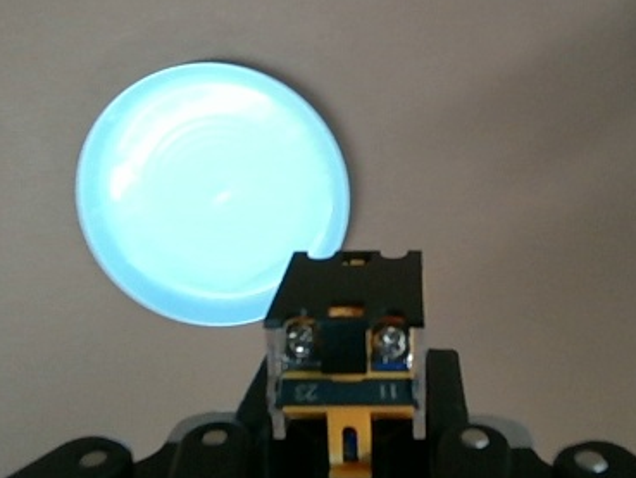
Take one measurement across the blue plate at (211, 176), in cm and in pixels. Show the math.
Actual size ≈ 18.3 cm
Edges: (110, 278), (305, 102)
Size in the image = √((305 − 110)² + (278 − 102)²) = 263 px
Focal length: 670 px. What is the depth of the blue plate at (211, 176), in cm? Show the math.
Depth = focal length × actual size / size in the image = 670 × 18.3 / 263 = 46.6 cm
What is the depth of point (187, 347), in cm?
49.3
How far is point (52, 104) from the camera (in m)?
0.457
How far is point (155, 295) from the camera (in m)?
0.471
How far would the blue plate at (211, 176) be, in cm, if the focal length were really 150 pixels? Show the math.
Depth = focal length × actual size / size in the image = 150 × 18.3 / 263 = 10.4 cm
